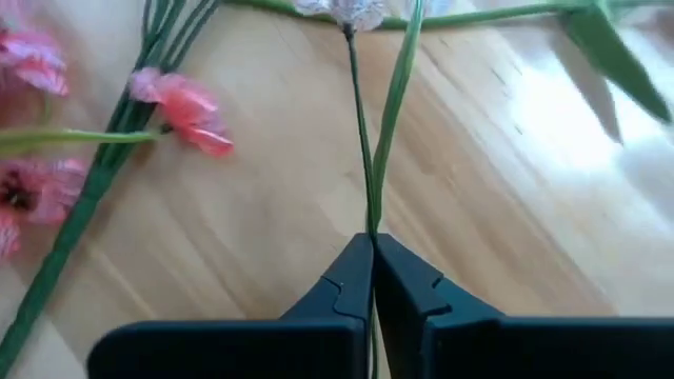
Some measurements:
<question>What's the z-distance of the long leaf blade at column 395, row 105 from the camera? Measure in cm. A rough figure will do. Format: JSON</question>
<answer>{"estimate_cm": 15}</answer>
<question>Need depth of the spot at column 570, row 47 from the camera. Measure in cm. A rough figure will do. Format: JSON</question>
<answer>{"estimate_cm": 19}</answer>
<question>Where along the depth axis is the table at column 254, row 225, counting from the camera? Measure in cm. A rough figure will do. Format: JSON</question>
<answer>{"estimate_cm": 13}</answer>
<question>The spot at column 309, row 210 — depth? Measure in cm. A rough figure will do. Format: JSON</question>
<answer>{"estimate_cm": 13}</answer>
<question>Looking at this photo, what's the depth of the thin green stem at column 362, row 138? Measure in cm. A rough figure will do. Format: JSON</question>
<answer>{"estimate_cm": 14}</answer>
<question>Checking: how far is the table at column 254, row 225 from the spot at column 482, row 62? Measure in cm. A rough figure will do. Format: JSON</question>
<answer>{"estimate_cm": 14}</answer>
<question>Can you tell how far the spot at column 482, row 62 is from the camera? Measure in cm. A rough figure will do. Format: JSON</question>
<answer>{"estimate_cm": 17}</answer>
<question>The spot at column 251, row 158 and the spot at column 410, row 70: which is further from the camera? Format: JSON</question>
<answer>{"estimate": "spot at column 410, row 70"}</answer>
